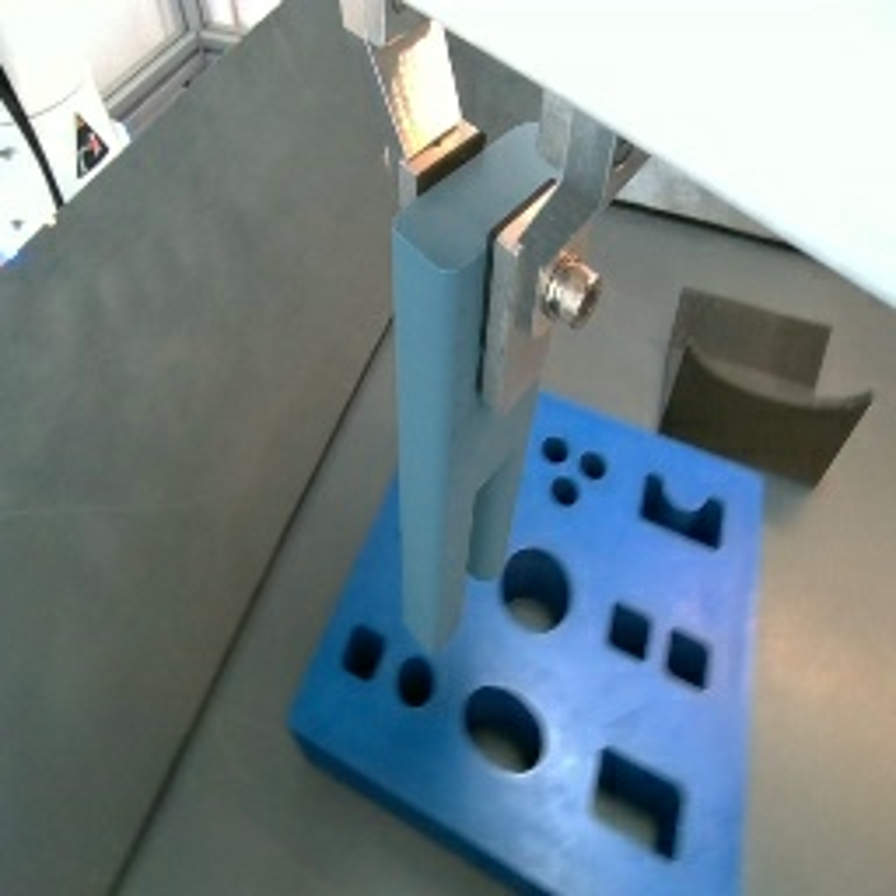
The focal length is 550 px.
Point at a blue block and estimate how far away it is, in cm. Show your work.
Position in the image: (603, 747)
Endpoints: (327, 633), (750, 656)
Size in the image = √((750 − 327)² + (656 − 633)²) = 424 px
Real size ≈ 23.9 cm
Depth = focal length × real size ÷ size in the image = 550 × 23.9 ÷ 424 = 31.0 cm
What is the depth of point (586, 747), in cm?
28.4
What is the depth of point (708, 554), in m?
0.335
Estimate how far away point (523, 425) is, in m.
0.183
